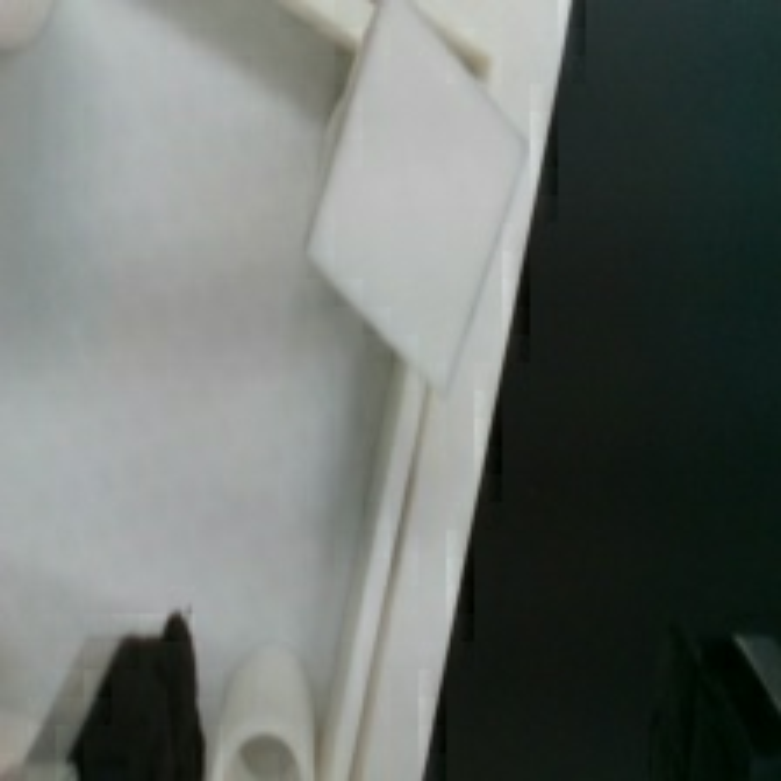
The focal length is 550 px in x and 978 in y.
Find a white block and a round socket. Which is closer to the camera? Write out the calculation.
White block: pixel (420, 210), depth: about 10.0 cm
Round socket: pixel (263, 716), depth: about 17.6 cm
Comparison: 10.0 < 17.6
Closer to the camera: white block
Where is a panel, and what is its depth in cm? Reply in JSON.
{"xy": [176, 420], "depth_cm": 18.6}
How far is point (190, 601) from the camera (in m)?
0.193
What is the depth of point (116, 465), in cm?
18.4
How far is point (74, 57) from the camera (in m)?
0.168
